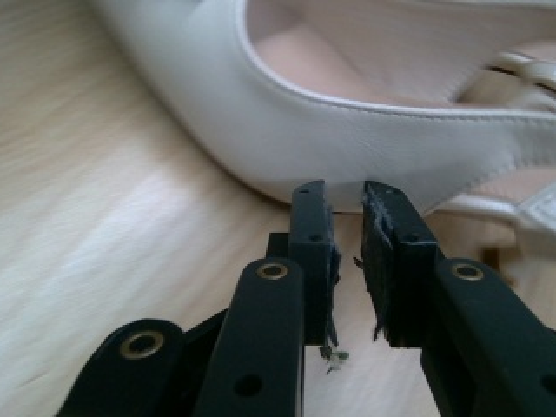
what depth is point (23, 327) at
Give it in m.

about 0.091 meters

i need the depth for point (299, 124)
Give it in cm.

about 9.0 centimeters

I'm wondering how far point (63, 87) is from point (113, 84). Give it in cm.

about 1.4 centimeters

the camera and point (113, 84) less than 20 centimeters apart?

yep

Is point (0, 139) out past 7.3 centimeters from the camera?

yep

